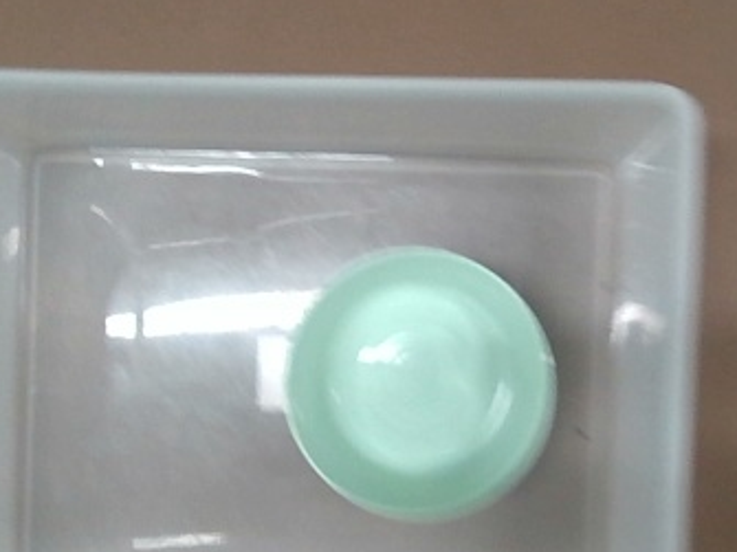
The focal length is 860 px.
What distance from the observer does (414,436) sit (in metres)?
0.414

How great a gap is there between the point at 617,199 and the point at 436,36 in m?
0.119

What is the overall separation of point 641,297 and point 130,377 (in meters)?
0.251

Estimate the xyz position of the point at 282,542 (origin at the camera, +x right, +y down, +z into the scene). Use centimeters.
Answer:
(-4.3, 13.3, 42.1)

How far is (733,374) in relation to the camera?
40.3cm

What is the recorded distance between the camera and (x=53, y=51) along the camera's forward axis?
44.5cm

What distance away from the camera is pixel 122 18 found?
1.451 feet

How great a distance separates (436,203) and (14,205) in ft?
0.680

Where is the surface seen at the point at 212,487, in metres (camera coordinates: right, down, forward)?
(-0.077, 0.106, 0.425)

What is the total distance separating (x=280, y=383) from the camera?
0.426 meters

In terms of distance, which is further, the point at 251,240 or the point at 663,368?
the point at 251,240

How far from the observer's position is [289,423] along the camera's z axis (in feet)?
1.279

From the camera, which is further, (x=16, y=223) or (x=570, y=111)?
(x=16, y=223)

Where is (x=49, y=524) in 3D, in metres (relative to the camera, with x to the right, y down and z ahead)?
(-0.160, 0.125, 0.432)

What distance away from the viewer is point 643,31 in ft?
1.367

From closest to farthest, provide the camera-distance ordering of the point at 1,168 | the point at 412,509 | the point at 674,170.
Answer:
the point at 674,170
the point at 412,509
the point at 1,168

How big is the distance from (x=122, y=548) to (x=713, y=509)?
0.968 ft

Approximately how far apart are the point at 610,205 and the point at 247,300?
18.5 cm

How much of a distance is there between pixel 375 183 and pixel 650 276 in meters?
0.141

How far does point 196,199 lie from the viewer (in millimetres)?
433

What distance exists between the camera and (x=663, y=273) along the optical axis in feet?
1.141

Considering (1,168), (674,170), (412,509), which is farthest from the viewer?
(1,168)
